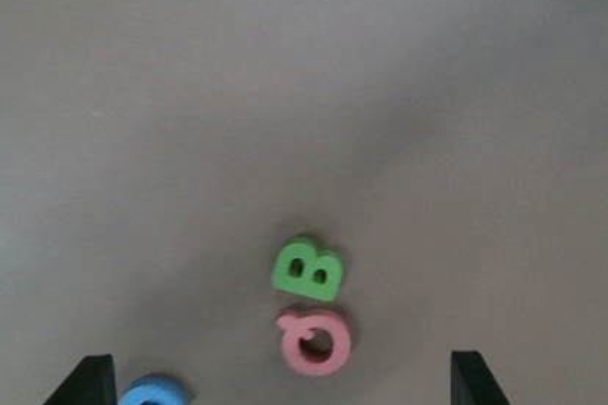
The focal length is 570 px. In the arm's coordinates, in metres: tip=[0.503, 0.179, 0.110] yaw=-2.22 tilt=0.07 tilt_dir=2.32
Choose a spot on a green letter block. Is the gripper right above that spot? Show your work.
Green letter block: at (306, 270)
Where the gripper would land: (297, 245)
Gap right in the image ≈ 0.004 m
Gap up in the image ≈ -0.012 m
Image right, in the arm's axes = (cos(yaw), sin(yaw)) = (cos(-2.22), sin(-2.22)) = (-0.605, -0.797)
Image up, in the arm's axes = (-sin(yaw), cos(yaw)) = (0.797, -0.605)
Move = gap right × image right + gap up × image up = 0.004 × (-0.605, -0.797) + (-0.012) × (0.797, -0.605) = (-0.012, 0.004) m
New position = tip + move = (0.503, 0.179) + (-0.012, 0.004) = (0.491, 0.183) m
Length of the move = √((-0.012)² + 0.004²) = 0.013 m
Lined up (within 0.02 m)? 0.013 < 0.02, so yes
